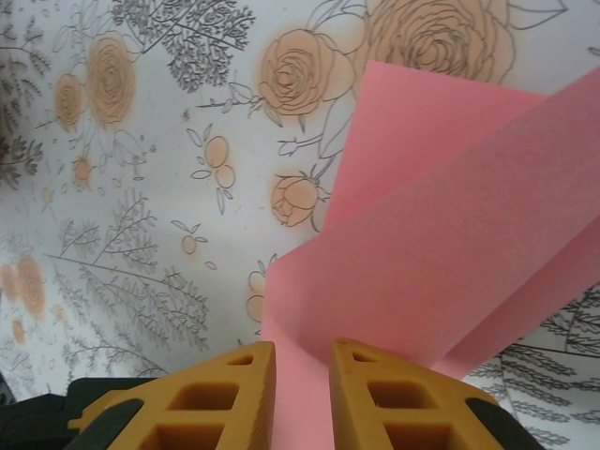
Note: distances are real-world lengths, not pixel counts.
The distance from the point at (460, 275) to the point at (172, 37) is 14 centimeters.
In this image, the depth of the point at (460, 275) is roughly 7 centimeters.
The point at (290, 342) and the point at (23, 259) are 26 centimeters apart.
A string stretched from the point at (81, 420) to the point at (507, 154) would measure 15 centimeters.
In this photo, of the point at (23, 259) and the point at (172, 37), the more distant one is the point at (23, 259).
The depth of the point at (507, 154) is 6 centimeters.
